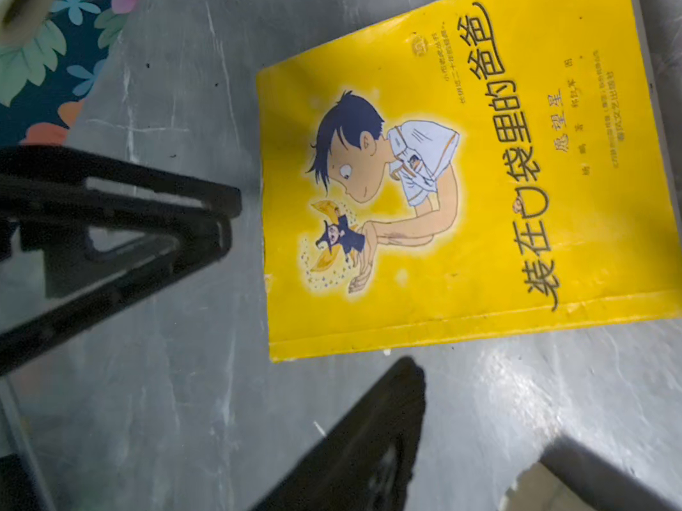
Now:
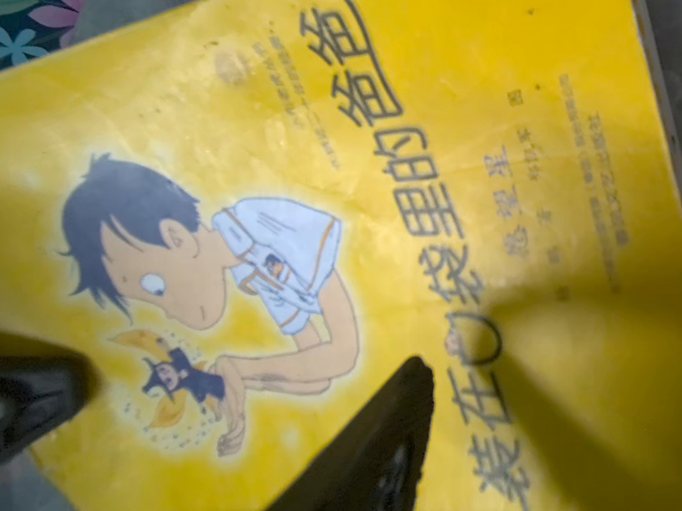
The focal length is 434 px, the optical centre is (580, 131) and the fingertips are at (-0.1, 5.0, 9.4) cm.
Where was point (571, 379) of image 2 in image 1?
[588, 223]
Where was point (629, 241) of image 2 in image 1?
[625, 138]
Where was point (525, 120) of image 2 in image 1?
[572, 74]
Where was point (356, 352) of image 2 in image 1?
[454, 215]
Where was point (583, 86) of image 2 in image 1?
[606, 56]
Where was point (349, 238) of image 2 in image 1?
[463, 144]
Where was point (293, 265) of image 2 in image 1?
[425, 161]
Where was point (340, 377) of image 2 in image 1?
[440, 233]
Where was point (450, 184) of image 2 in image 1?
[526, 112]
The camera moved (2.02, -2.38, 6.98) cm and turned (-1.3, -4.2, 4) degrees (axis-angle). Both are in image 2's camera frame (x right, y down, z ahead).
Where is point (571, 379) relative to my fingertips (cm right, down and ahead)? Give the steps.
In image 1: (588, 223)
Lens distortion: small
With the camera's turn undone = (588, 223) rotated by (1.3, 4.2, -4) degrees = (626, 211)
Shift in y = 211 - 379 = -168 px
Pixels from centre = 211 - 131 = 80 px
Depth = (focal length * move down - pixels from centre * move ahead) / shift = (434 * (-2.38) - 80 * 6.98) / (-168) = (-1032.92 - 558.4) / (-168) = -1591.32 / (-168) = 9.5 cm
Right of the camera ≈ -0.2 cm
Down from the camera ≈ 5.1 cm
From the fingertips = (right, down, depth) - fingertips = (-0.2, 5.1, 9.5) - (-0.1, 5.0, 9.4) = (-0.1, 0.1, 0.1) cm
Would the fingertips close on that exact spot? yes
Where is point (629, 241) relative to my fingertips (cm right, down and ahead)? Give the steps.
In image 1: (625, 138)
Lens distortion: small
With the camera's turn undone = (625, 138) rotated by (1.3, 4.2, -4) degrees = (657, 124)
Shift in y = 124 - 241 = -117 px
Pixels from centre = 124 - 131 = -7 px
Depth = (focal length * move down - pixels from centre * move ahead) / shift = (434 * (-2.38) - (-7) * 6.98) / (-117) = (-1032.92 - (-48.86)) / (-117) = -984.06 / (-117) = 8.4 cm
Right of the camera = (x - centre x) * depth / focal length = (629 - 580) * 8.4 / 434 = 0.9 cm
Down from the camera = (y - centre y) * depth / focal length = (241 - 131) * 8.4 / 434 = 2.1 cm
From the fingertips = (right, down, depth) - fingertips = (0.9, 2.1, 8.4) - (-0.1, 5.0, 9.4) = (1.0, -2.9, -1.0) cm
Would the fingertips close on that exact spot? no
